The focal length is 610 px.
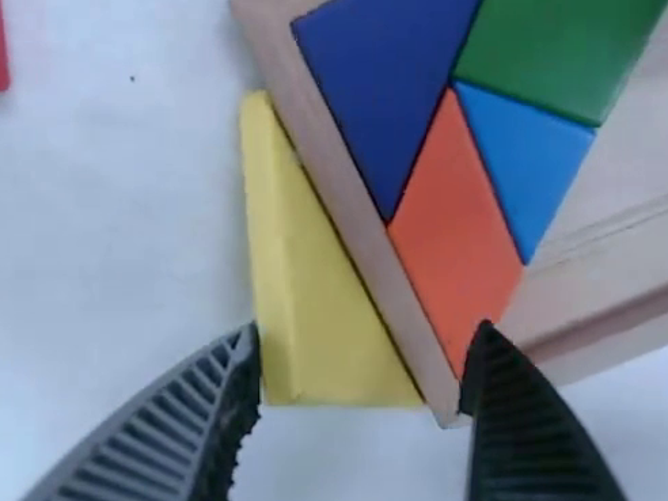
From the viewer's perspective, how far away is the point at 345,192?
142mm

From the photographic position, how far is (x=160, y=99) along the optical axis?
0.467 feet

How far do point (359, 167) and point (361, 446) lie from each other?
0.285ft

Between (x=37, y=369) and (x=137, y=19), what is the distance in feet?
0.326

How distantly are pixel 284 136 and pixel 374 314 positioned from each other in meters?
0.051

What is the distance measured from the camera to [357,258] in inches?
5.85

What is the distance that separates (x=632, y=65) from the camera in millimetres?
132

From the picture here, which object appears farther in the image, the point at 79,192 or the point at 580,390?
the point at 580,390

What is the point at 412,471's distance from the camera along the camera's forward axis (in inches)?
7.32

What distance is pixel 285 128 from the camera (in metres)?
0.139

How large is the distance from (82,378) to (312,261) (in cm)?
7.9

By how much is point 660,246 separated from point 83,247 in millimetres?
147

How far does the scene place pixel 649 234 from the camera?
0.160 metres

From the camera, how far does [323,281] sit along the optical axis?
14.4 cm

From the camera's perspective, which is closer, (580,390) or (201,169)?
(201,169)

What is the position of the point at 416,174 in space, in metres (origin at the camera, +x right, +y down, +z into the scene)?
(0.019, -0.017, 0.141)

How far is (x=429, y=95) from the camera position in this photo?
134 mm

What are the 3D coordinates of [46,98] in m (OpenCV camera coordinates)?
(-0.068, -0.036, 0.141)

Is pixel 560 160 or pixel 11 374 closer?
pixel 560 160

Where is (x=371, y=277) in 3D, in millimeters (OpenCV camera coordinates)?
(9, 7, 151)

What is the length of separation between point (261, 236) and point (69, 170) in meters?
0.052
